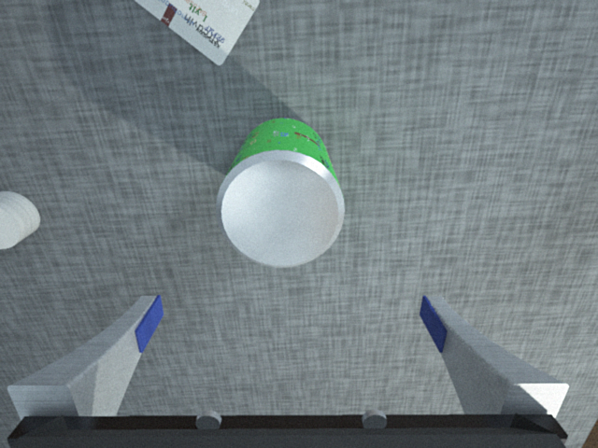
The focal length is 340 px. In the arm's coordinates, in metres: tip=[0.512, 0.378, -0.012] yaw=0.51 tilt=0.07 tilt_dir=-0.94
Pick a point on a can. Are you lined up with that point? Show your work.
Can: pixel (280, 196)
Spot straight below the gripper: (291, 214)
Error right in the image ≈ -0.007 m
Error up in the image ≈ 0.011 m
Image right, in the arm's axes = (cos(yaw), sin(yaw)) = (cos(0.51), sin(0.51)) = (0.873, 0.488)
Image up, in the arm's axes = (-sin(yaw), cos(yaw)) = (-0.488, 0.873)
Move = error right · image right + error up · image up = -0.007 · (0.873, 0.488) + 0.011 · (-0.488, 0.873) = (-0.011, 0.006) m
New position = tip + move = (0.512, 0.378) + (-0.011, 0.006) = (0.501, 0.384) m
Length of the move = √((-0.011)² + 0.006²) = 0.013 m
Lined up (within 0.02 m)? 0.013 < 0.02, so yes
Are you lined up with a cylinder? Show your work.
Cylinder: pixel (16, 218)
Spot straight below the gripper: (291, 214)
Error right in the image ≈ -0.230 m
Error up in the image ≈ -0.044 m
Image right, in the arm's axes = (cos(yaw), sin(yaw)) = (cos(0.51), sin(0.51)) = (0.873, 0.488)
Image up, in the arm's axes = (-sin(yaw), cos(yaw)) = (-0.488, 0.873)
Move = error right · image right + error up · image up = -0.230 · (0.873, 0.488) + (-0.044) · (-0.488, 0.873) = (-0.179, -0.151) m
New position = tip + move = (0.512, 0.378) + (-0.179, -0.151) = (0.333, 0.227) m
Length of the move = √((-0.179)² + (-0.151)²) = 0.234 m
Lined up (within 0.02 m)? 0.234 ≥ 0.02, so no
